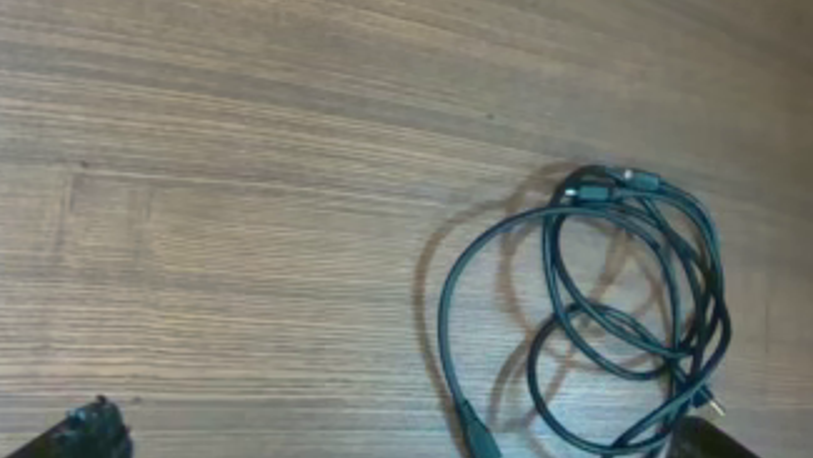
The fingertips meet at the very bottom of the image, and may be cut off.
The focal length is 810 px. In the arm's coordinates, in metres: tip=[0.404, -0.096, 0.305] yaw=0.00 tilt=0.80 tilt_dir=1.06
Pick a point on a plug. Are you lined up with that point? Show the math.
Plug: at (474, 434)
Going straight down, the gripper lands at: (94, 369)
Gap right in the image: about 0.203 m
Gap up in the image: about -0.036 m
Image right, in the arm's axes = (cos(yaw), sin(yaw)) = (cos(0.00), sin(0.00)) = (1.000, 0.000)
Image up, in the arm's axes = (-sin(yaw), cos(yaw)) = (0.000, 1.000)
Move = gap right * image right + gap up * image up = 0.203 * (1.000, 0.000) + (-0.036) * (0.000, 1.000) = (0.203, -0.036) m
Target = tip + move = (0.404, -0.096) + (0.203, -0.036) = (0.607, -0.132) m
Distance to move = sqrt(0.203^2 + (-0.036)^2) = 0.206 m
Lined up (within 0.02 m)? 0.206 >= 0.02, so no
